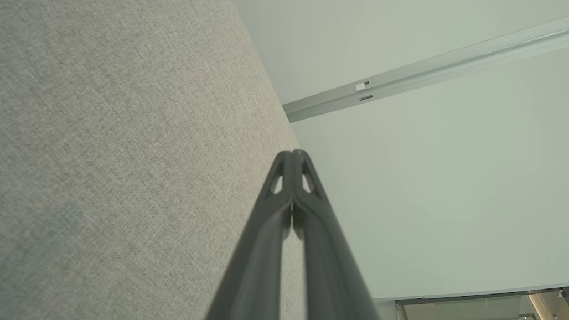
Operator: Estimate the true distance between the spot at pixel column 426, row 121 and the spot at pixel column 401, row 169. Roughly is fine. Answer in a sentence.
Robot: distance from the spot at pixel column 426, row 121 to the spot at pixel column 401, row 169 is roughly 176 millimetres
Operator: Seen from the camera, which is farther off, the spot at pixel column 520, row 73 or the spot at pixel column 349, row 231? Answer in a sentence.
Robot: Depth comparison of the spot at pixel column 520, row 73 and the spot at pixel column 349, row 231: the farther is the spot at pixel column 349, row 231.
Operator: If you measured straight from the spot at pixel column 58, row 195 to the spot at pixel column 154, row 230 with a ruler, what would you get? Roughly is fine. Answer in a sentence.
Robot: A string stretched from the spot at pixel column 58, row 195 to the spot at pixel column 154, row 230 would measure 58 millimetres.
Operator: From this vantage point, how far off is the spot at pixel column 311, row 42? Roughly is fine. Answer in a sentence.
Robot: The distance from the camera to the spot at pixel column 311, row 42 is 656 millimetres.
